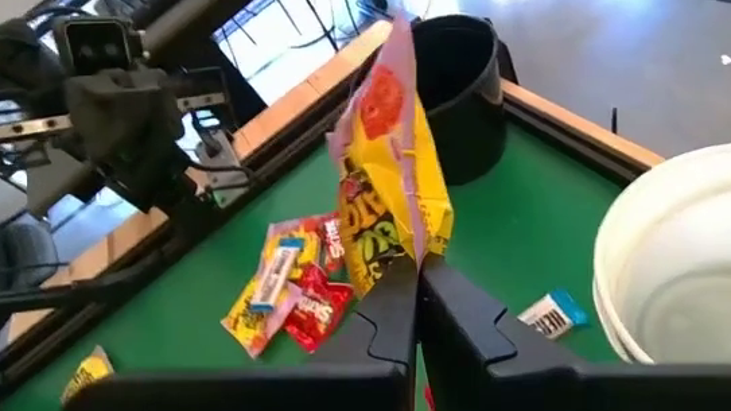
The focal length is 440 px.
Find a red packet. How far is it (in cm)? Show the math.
Position in the image: (312, 320)
Opposite edges: (298, 342), (328, 282)
Apparent span = sqrt((328 - 298)**2 + (342 - 282)**2) = 67 px
Real span ~ 6.4 cm
Distance from the camera = focal length * real span / apparent span = 440 * 6.4 / 67 = 42.0 cm
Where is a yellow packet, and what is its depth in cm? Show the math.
Position in the image: (97, 360)
Opposite edges: (62, 401), (107, 357)
Apparent span = sqrt((107 - 62)**2 + (401 - 357)**2) = 63 px
Real span ~ 7.1 cm
Distance from the camera = focal length * real span / apparent span = 440 * 7.1 / 63 = 49.6 cm
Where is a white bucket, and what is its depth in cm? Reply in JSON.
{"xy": [699, 255], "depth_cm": 29.8}
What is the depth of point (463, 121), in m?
0.38
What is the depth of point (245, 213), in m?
0.59
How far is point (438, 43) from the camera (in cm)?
45.9
